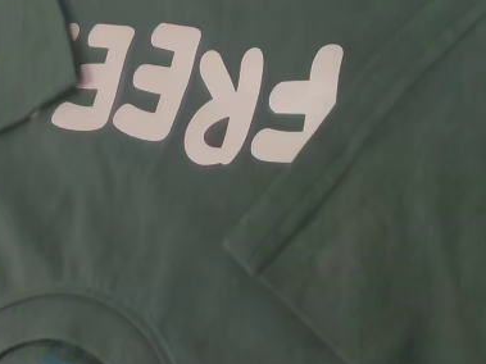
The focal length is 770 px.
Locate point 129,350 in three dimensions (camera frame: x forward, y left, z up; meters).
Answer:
(0.307, 0.045, -0.066)

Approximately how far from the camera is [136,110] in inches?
13.85

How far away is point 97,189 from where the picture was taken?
1.142ft

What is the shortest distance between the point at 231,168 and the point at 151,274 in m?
0.054

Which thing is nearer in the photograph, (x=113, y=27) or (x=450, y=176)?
(x=450, y=176)

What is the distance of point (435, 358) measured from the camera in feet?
0.781

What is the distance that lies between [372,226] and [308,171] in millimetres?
36

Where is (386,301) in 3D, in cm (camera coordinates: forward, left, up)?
(25.4, -4.7, -4.0)

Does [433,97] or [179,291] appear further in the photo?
[179,291]

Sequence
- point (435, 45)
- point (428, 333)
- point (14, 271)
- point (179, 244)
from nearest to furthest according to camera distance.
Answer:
1. point (428, 333)
2. point (435, 45)
3. point (179, 244)
4. point (14, 271)

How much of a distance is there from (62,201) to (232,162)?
0.092m

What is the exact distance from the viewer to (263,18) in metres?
0.327

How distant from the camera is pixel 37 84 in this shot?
1.293 ft

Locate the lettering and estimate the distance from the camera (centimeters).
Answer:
(231, 102), 32.2 centimeters

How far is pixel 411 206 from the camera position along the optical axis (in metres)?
0.261

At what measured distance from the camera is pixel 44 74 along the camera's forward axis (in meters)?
0.394

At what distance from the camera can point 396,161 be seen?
0.884 ft

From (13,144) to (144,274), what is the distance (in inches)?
4.63
